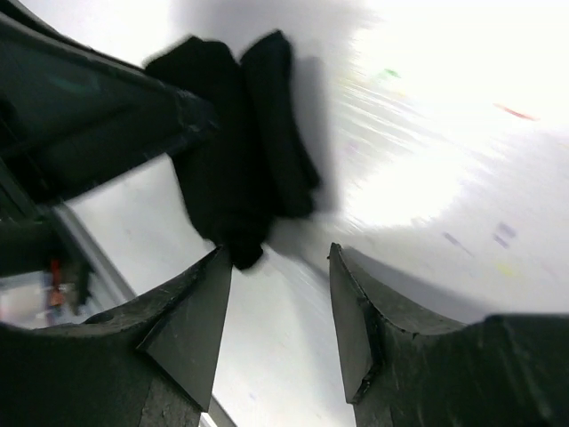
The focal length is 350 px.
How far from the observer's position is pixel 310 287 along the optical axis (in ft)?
0.535

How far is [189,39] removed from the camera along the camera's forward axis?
0.489 feet

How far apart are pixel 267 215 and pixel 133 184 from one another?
0.156 m

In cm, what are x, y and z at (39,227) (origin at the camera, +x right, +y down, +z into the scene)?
(-27.8, 1.7, 38.2)

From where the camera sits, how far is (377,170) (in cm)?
13.5

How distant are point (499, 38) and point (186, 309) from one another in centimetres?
11.9

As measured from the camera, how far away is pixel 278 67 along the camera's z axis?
0.142 m

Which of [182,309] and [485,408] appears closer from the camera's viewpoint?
[485,408]

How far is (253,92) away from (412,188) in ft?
0.247

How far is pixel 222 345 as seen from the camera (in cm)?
21.4

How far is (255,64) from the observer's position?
14.3 cm

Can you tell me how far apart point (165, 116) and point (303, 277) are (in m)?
0.092

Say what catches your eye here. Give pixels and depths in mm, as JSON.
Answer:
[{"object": "black sock roll", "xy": [236, 169], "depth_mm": 152}]

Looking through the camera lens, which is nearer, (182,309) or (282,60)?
(182,309)

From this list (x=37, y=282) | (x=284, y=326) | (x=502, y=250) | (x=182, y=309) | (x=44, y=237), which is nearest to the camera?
(x=182, y=309)

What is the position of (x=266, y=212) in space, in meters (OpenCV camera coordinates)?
(-0.011, 0.000, 0.158)

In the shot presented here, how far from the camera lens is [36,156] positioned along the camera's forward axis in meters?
0.125

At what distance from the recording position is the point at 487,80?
0.352 feet
